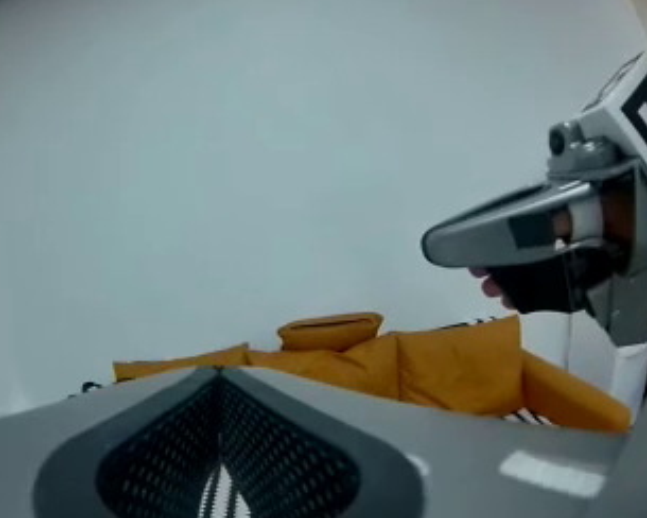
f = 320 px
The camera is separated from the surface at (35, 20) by 0.938 m.
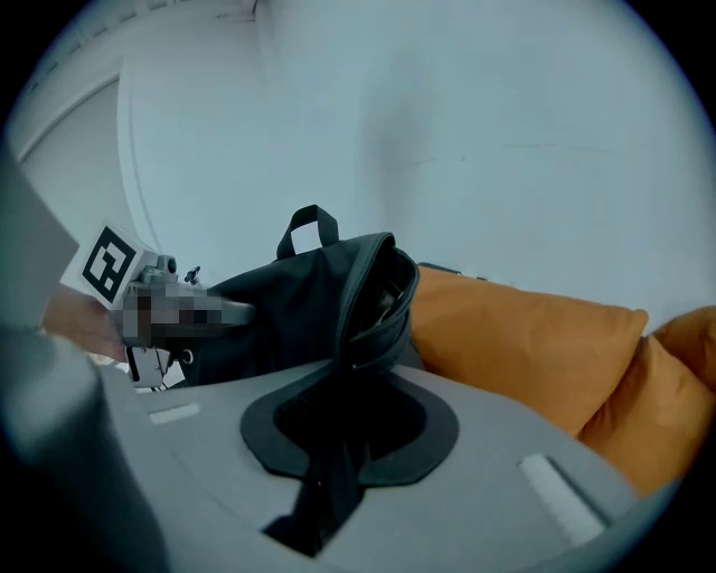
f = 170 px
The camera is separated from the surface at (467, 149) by 0.277 m.
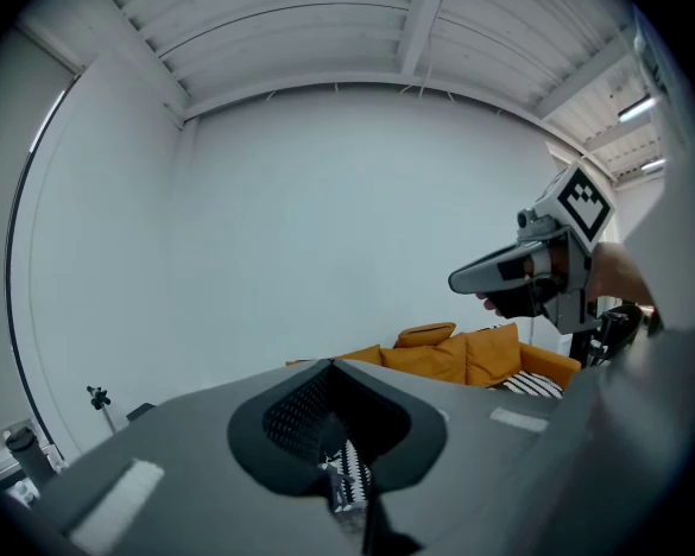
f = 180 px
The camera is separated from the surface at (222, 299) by 1.074 m.
